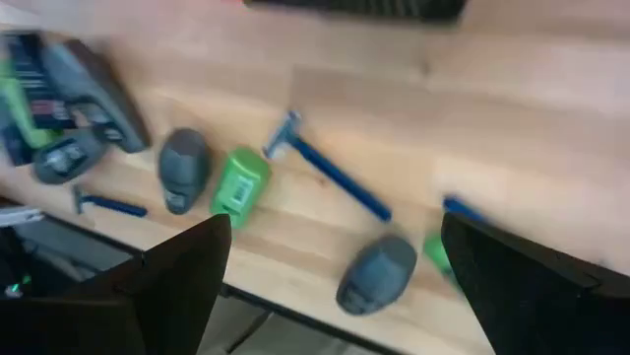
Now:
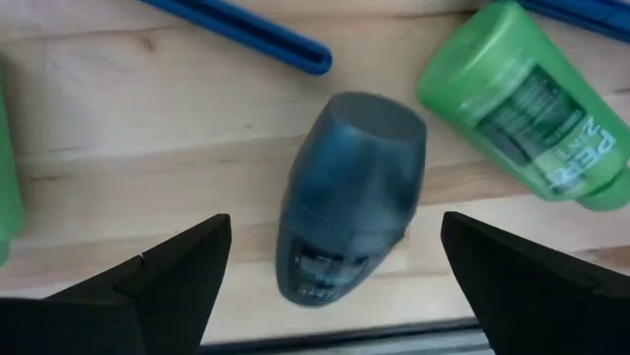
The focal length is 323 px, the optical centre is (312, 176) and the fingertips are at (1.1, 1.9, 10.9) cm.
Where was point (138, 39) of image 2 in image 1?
[319, 180]
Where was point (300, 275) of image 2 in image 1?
[347, 295]
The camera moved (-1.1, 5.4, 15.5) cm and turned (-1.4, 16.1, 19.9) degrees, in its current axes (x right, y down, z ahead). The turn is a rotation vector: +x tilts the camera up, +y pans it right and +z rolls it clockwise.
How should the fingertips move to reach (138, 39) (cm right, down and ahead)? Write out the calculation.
Match in image 1: (319, 180)
Lens distortion: small
Corrected for the turn = (319, 180) rotated by (1.4, -16.1, -19.9) degrees = (228, 186)
Parallax in y = 186 − 39 = 147 px
Pixels from centre = 186 − 176 = 10 px
Depth = (focal length × move down − pixels from centre × move ahead) / parallax = (323 × 5.4 − 10 × 15.5) / 147 = (1744.2 − 155) / 147 = 1589.2 / 147 = 10.8 cm
Right of the camera ≈ -6.0 cm
Down from the camera ≈ -4.6 cm
Offset = (right, down, depth) − fingertips = (-6.0, -4.6, 10.8) − (1.1, 1.9, 10.9) = (-7.1, -6.5, -0.1) cm
Would closing now pinch that exact spot? no
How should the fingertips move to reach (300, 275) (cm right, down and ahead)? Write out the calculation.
Match in image 1: (347, 295)
Lens distortion: small
Corrected for the turn = (347, 295) rotated by (1.4, -16.1, -19.9) degrees = (294, 282)
Parallax in y = 282 − 275 = 7 px, too small to triangulate
Estimated depth ≈ 12.0 cm
Right of the camera = (x − centre x) × depth / focal length = (300 − 312) × 12.0 / 323 = -0.4 cm
Down from the camera = (y − centre y) × depth / focal length = (275 − 176) × 12.0 / 323 = 3.7 cm
Offset = (right, down, depth) − fingertips = (-0.4, 3.7, 12.0) − (1.1, 1.9, 10.9) = (-1.5, 1.8, 1.1) cm
Would closing now pinch that exact spot? no
